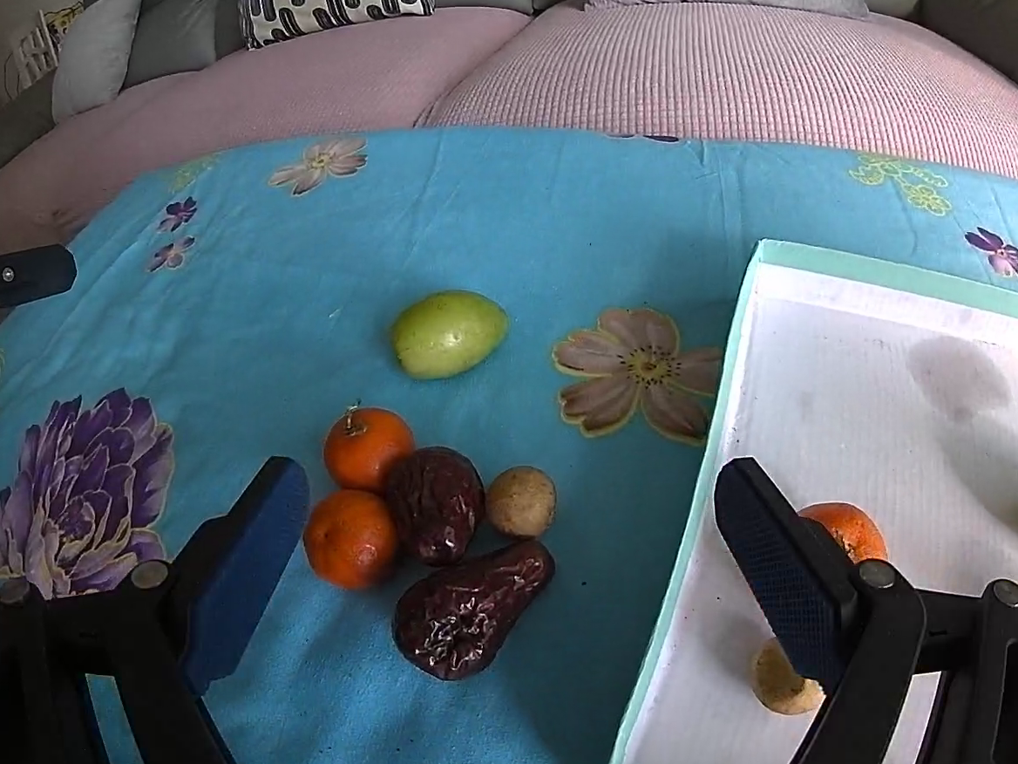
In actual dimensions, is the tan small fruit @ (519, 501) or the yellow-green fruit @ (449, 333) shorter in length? The tan small fruit
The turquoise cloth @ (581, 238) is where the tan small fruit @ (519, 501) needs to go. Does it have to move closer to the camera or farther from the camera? Farther
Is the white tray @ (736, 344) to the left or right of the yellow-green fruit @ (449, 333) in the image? Right
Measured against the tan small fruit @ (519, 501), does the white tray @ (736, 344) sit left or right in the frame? Right
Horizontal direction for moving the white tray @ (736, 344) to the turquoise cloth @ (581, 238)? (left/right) Left
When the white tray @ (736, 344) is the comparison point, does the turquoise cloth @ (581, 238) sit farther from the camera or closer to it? Farther
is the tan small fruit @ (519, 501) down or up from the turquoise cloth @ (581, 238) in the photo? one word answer Down
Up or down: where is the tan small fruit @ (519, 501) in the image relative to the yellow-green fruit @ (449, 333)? Down
